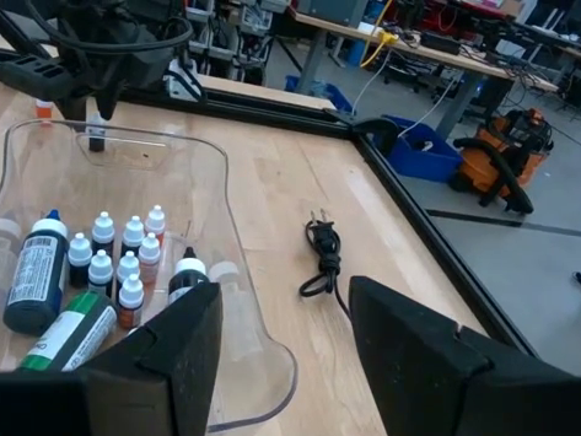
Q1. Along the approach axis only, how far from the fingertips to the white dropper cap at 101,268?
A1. Estimated 18 centimeters.

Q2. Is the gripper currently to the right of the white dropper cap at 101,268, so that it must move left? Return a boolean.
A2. True

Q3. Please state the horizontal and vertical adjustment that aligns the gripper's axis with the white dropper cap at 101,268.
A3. It's 12 centimeters left and 8 centimeters down in the gripper's frame.

